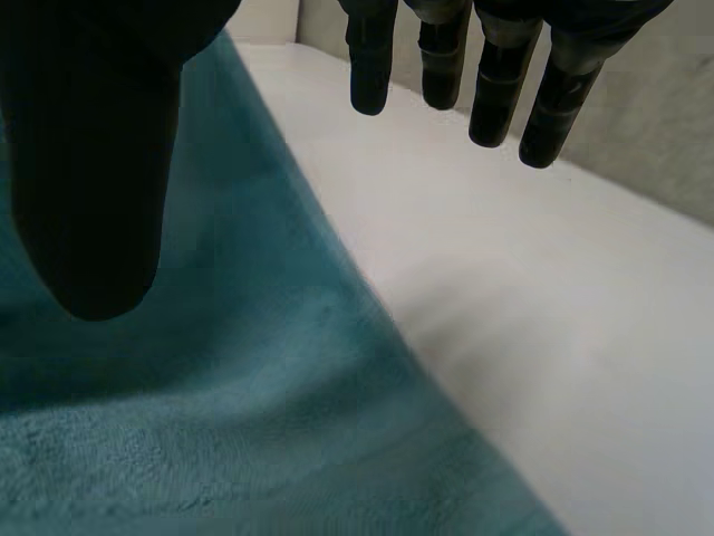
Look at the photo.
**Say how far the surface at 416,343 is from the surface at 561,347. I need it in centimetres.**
10.0 cm

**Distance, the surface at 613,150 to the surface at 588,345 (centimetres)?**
36.8 cm

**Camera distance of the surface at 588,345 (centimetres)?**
29.3 cm

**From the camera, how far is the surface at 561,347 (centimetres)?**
28.6 cm

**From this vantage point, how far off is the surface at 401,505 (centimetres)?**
18.8 cm

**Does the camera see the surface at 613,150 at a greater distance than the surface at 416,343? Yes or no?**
yes

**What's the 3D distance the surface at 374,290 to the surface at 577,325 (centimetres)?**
14.6 cm

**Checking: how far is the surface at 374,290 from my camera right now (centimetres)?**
29.8 cm

